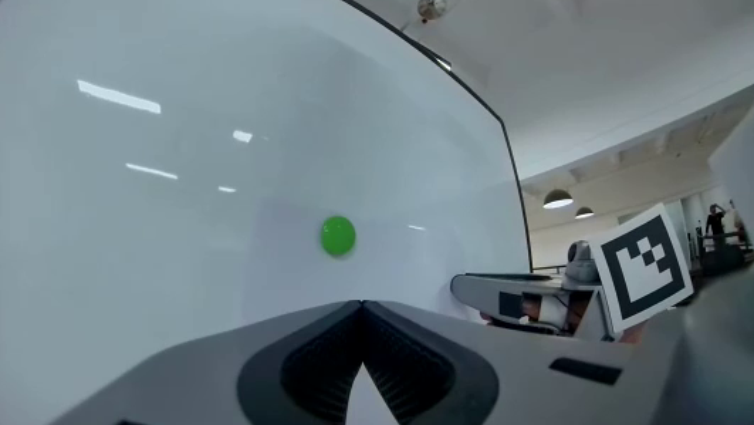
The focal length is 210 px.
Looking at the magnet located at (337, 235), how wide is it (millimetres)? roughly 30 millimeters
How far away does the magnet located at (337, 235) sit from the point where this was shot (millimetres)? roughly 165 millimeters
